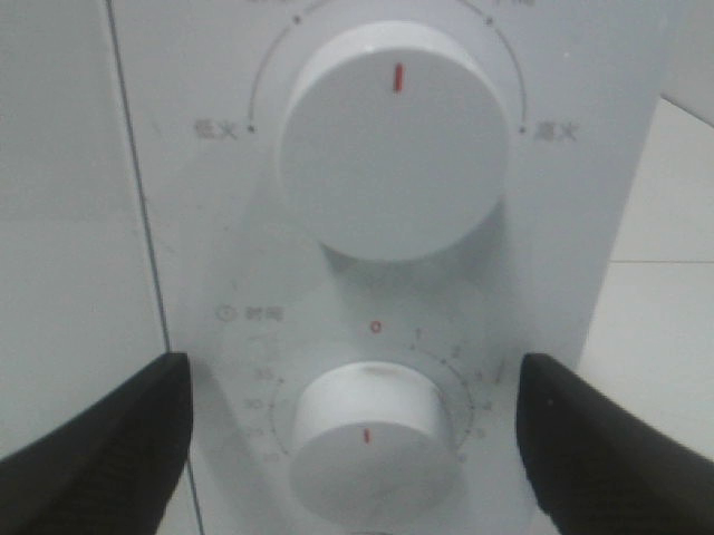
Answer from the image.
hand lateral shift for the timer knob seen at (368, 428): Right by 0.2 cm
